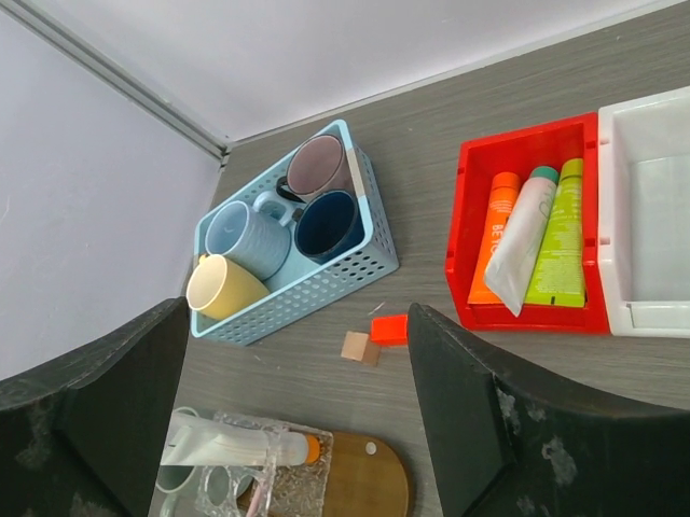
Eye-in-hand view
<question>Need the farther of pixel 634,312 and the toothpaste at 524,231 from the camera. Answer in JSON.</question>
<answer>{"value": "toothpaste at 524,231"}</answer>
<question>Need the farther of pixel 128,303 and pixel 265,184 from the camera. Answer in JSON.</question>
<answer>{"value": "pixel 128,303"}</answer>
<question>Need the farther of pixel 29,183 and pixel 203,151 from the camera. Answer in JSON.</question>
<answer>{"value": "pixel 203,151"}</answer>
<question>Need the farther of pixel 466,424 and pixel 233,60 from the camera. Answer in JSON.</question>
<answer>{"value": "pixel 233,60"}</answer>
